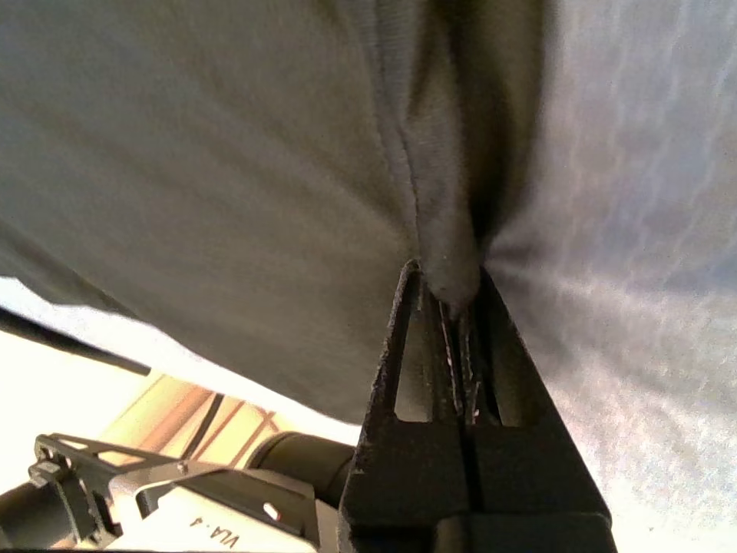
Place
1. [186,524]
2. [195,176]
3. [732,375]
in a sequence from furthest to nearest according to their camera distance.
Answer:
[186,524]
[195,176]
[732,375]

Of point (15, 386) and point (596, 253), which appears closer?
point (596, 253)

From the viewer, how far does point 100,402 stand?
148.3 cm

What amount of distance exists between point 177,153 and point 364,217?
0.063 m

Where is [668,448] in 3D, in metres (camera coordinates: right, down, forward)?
(0.075, 0.043, 0.117)

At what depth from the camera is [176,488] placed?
49.6cm

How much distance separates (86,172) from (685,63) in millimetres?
188

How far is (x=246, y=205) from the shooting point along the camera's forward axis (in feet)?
0.488

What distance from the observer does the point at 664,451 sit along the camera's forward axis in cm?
11.9

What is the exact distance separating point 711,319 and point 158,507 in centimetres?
54.1

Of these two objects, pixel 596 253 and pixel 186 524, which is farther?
pixel 186 524

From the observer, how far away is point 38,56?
149 mm

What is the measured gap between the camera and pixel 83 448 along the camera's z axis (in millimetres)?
604

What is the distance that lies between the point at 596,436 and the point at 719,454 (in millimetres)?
30

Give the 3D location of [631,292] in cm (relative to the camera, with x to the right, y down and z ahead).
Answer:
(5.0, 0.3, 9.0)

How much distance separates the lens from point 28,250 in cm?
25.8

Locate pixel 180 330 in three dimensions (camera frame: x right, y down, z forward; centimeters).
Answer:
(-8.7, 2.5, 23.6)

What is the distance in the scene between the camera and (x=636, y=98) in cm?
6.8

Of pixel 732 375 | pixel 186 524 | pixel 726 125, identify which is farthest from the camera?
pixel 186 524

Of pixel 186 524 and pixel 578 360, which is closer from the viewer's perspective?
pixel 578 360

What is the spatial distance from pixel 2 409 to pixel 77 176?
56.46 inches

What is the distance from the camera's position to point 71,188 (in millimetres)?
196

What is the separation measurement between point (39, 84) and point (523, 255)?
0.156 meters
